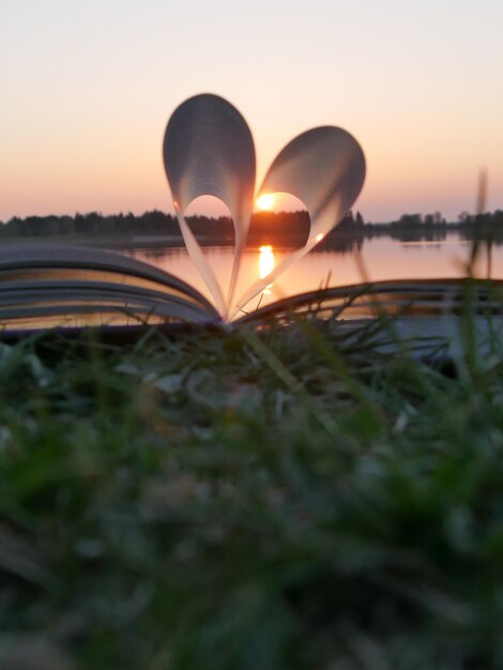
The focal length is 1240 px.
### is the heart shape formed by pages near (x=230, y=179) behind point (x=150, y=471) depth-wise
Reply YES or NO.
YES.

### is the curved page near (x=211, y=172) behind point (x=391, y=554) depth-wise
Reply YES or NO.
YES.

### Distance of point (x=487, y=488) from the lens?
22.2cm.

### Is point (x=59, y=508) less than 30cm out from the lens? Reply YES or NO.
YES.

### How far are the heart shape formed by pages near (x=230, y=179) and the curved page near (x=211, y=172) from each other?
0.8cm.

